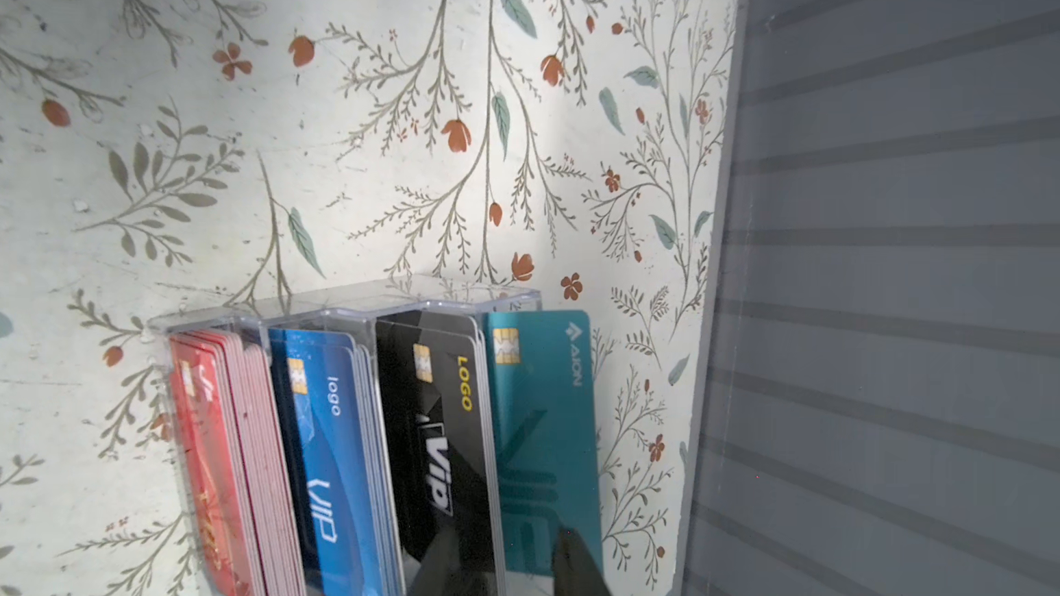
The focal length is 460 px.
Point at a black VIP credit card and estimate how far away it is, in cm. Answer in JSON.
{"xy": [432, 395], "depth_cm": 14.6}
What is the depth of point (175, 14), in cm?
16.4
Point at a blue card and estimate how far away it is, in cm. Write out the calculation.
Pixel: (542, 386)
Edges: (536, 311), (551, 559)
Size in the image = √((551 - 536)² + (559 - 311)²) = 248 px
Real size ≈ 7.9 cm
Depth = focal length × real size / size in the image = 460 × 7.9 / 248 = 14.7 cm
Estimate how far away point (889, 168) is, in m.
0.318
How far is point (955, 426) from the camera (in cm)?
28.0
